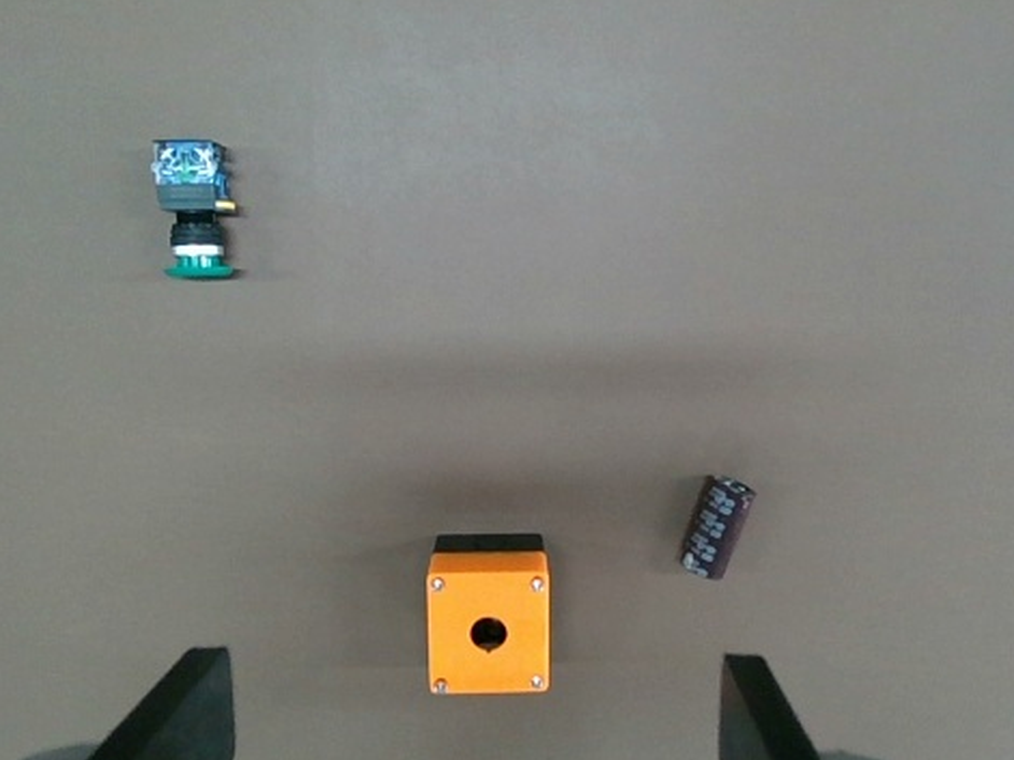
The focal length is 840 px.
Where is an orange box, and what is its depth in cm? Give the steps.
Location: (487, 578)
Opposite edges: (488, 535), (488, 692)
Size in the image = 692 − 535 = 157 px
Actual size ≈ 9.6 cm
Distance = focal length × actual size / size in the image = 840 × 9.6 / 157 = 51.4 cm
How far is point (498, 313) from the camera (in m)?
0.524
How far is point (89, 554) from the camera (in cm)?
54.2
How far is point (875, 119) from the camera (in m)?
0.511
